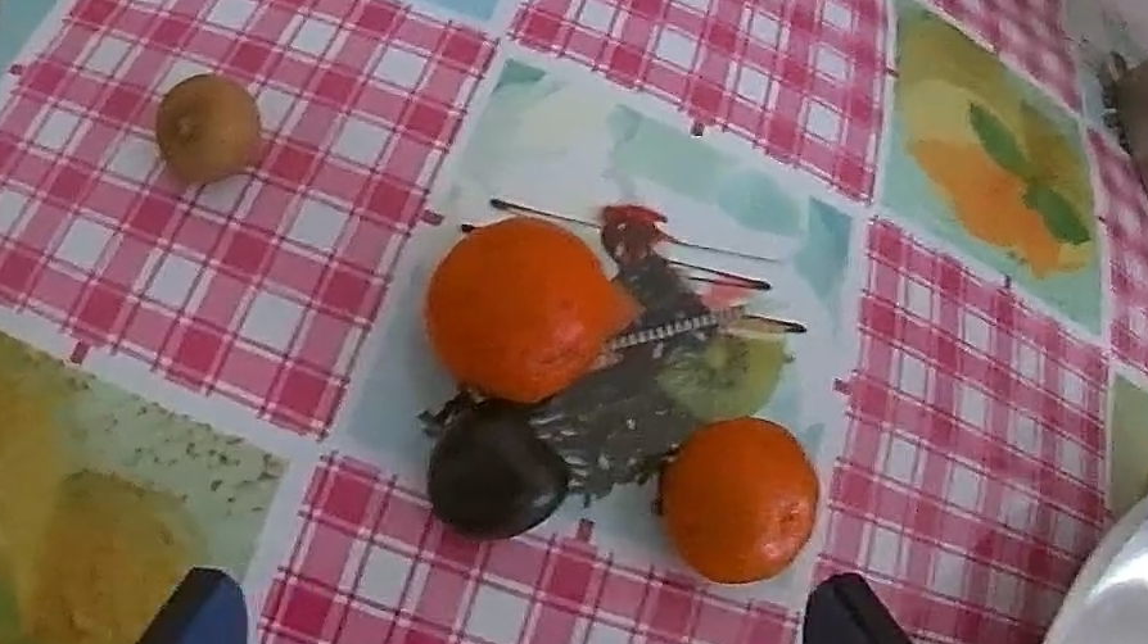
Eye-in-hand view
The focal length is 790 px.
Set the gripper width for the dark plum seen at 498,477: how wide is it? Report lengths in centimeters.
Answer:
It measures about 2.6 cm.
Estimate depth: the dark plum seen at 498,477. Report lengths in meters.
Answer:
The dark plum seen at 498,477 sits about 0.155 m away.
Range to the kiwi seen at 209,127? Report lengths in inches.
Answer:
Roughly 6.3 in.
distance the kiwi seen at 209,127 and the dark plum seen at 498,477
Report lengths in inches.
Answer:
I'd say 3.9 in.
